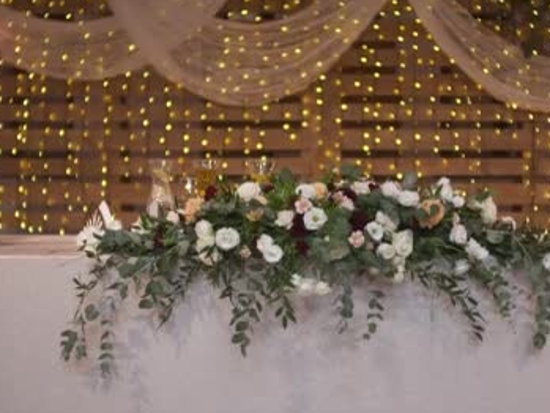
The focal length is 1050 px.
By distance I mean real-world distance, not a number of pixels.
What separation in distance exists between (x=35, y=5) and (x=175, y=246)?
14.8 ft

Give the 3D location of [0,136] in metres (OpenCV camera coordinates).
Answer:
(-1.73, -0.44, 6.73)

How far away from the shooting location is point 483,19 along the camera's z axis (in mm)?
6403

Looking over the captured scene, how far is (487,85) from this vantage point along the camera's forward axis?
19.0 ft

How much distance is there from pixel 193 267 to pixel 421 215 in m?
0.55

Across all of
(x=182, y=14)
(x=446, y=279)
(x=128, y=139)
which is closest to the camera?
(x=446, y=279)

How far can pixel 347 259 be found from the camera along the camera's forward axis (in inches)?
96.7

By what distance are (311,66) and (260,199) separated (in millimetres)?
3375

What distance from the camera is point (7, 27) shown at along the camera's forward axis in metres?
5.91

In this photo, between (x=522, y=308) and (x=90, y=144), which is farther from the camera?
(x=90, y=144)

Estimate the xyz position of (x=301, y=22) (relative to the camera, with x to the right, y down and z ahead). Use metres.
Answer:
(0.15, -1.00, 5.72)

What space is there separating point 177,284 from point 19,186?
14.8 feet

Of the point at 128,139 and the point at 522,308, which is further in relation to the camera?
the point at 128,139

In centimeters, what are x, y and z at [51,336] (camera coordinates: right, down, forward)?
(-55, 32, 260)

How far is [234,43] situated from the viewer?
571 cm

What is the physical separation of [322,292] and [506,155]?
460 cm

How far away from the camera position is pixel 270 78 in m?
5.76

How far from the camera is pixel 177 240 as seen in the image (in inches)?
97.5

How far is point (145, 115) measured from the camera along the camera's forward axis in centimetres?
667

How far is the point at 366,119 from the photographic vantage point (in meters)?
6.57

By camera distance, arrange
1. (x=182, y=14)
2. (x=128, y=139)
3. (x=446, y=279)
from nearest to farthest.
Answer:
1. (x=446, y=279)
2. (x=182, y=14)
3. (x=128, y=139)

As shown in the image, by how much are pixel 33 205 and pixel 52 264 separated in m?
4.31

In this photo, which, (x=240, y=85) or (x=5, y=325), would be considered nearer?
(x=5, y=325)
